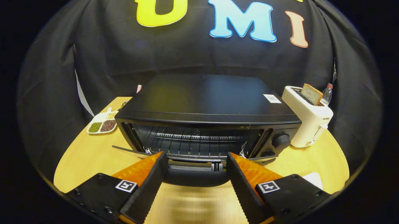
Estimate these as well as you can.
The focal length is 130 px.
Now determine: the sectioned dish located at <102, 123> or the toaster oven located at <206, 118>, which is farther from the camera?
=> sectioned dish
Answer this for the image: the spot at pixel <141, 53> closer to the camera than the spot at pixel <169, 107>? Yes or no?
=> No
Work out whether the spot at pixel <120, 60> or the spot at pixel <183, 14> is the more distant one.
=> spot at pixel <120, 60>
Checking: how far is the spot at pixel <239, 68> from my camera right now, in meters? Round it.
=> 0.61
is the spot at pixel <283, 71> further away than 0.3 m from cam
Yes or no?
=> Yes
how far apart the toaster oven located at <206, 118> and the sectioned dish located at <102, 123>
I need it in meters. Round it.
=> 0.51
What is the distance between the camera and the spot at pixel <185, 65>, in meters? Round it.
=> 0.61
